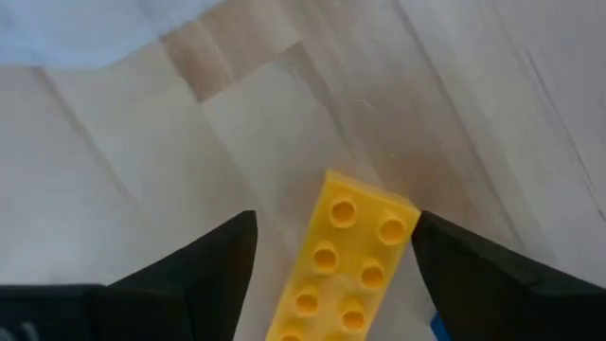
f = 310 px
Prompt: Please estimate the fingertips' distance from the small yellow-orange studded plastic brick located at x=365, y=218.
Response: 0.6 in

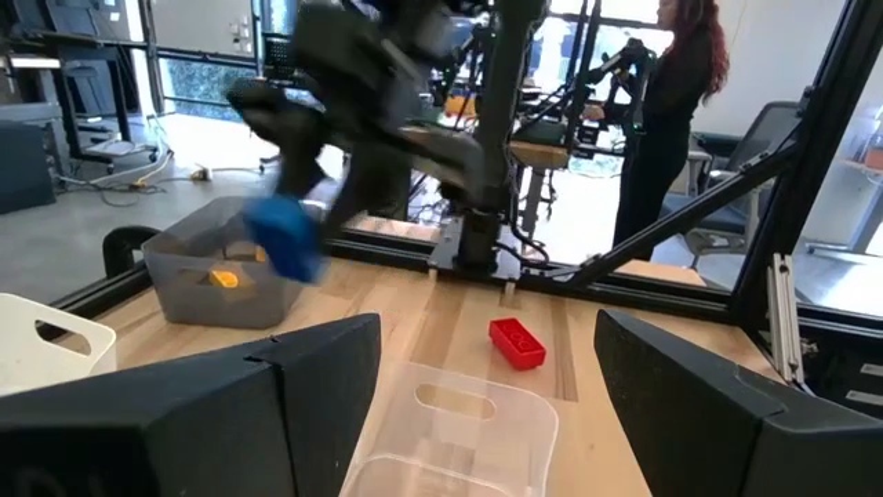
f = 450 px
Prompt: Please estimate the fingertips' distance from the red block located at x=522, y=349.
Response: 14.7 in

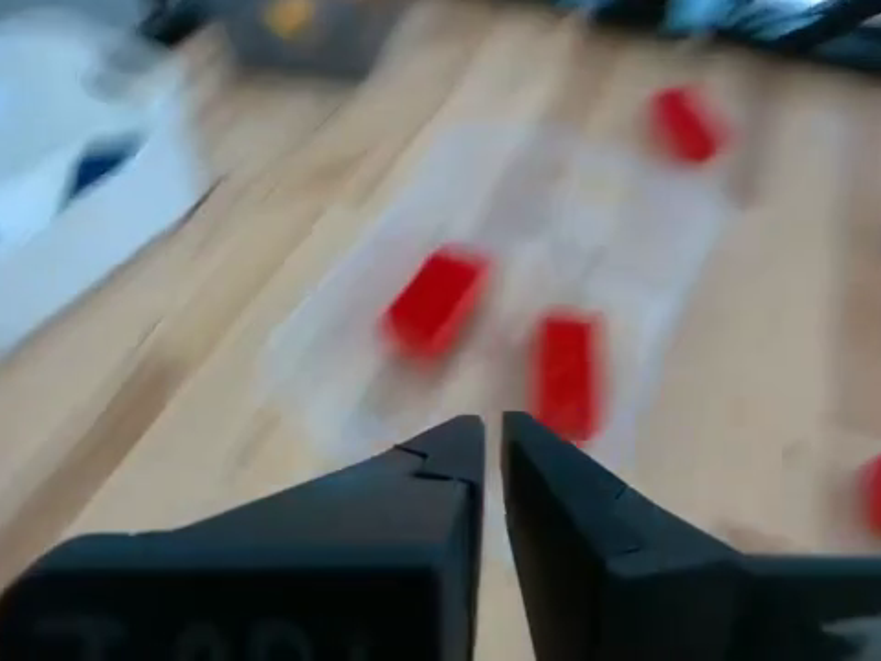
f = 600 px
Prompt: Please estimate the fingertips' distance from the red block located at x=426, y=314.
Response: 8.1 in

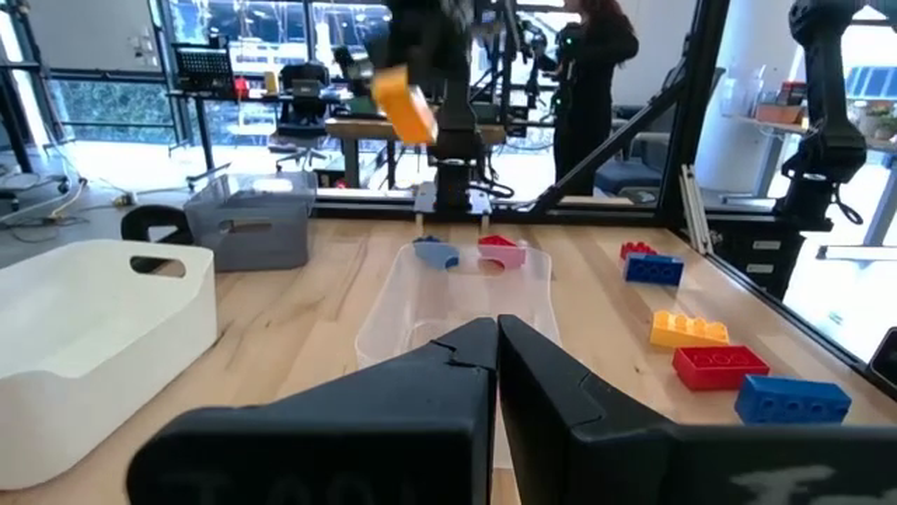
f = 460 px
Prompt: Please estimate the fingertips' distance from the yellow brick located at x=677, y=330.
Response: 15.2 in

